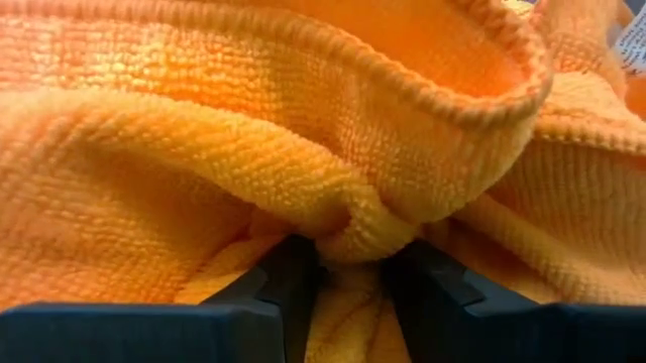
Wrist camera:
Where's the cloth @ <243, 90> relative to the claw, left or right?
left
